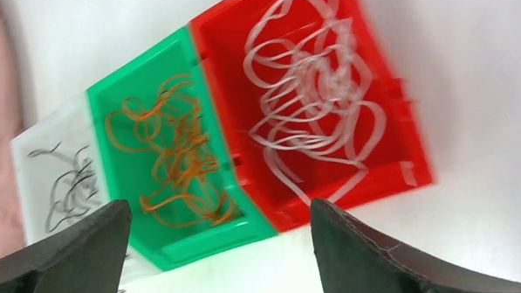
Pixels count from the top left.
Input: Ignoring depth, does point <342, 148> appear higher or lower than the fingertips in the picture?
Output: Higher
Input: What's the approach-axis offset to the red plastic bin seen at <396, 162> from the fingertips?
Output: Around 7.7 cm
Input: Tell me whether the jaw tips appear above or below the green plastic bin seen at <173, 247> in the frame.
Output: Above
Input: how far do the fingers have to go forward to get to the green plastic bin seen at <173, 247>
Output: Around 7.0 cm
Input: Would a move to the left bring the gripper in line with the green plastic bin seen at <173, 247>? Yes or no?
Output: Yes
